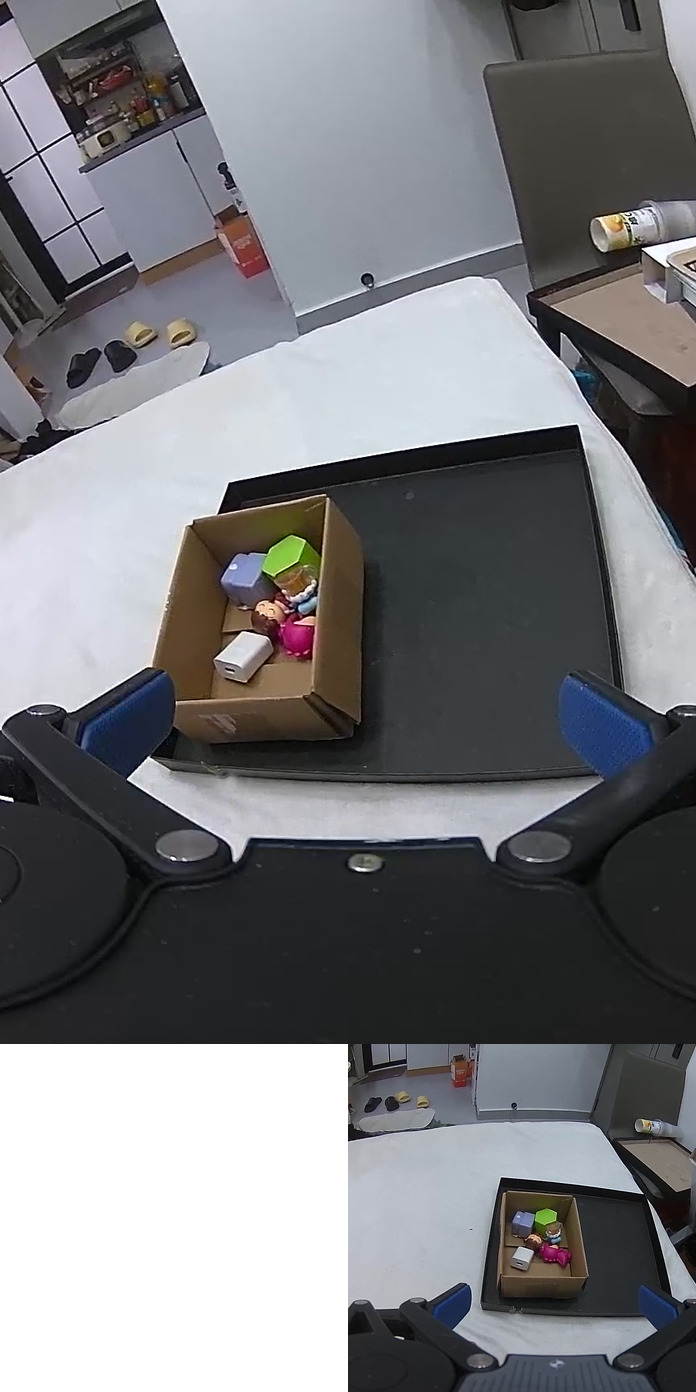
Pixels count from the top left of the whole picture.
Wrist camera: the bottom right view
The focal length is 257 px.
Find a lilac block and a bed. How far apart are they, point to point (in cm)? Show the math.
Lilac block: pixel (523, 1223), depth ≈ 51.4 cm
Bed: pixel (385, 1207), depth ≈ 53.5 cm
Gap across the image ≈ 35.9 cm
Depth gap = 53.5 − 51.4 = 2.1 cm
Straight-line distance = √(gap across the image² + depth gap²) = √(35.9² + 2.1²) = 36.0 cm
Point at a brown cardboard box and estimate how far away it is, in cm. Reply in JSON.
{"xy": [578, 1234], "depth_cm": 48.2}
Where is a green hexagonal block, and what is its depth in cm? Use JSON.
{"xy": [546, 1218], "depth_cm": 51.9}
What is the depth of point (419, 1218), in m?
0.534
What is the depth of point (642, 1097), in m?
0.972
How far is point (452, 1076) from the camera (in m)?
1.985
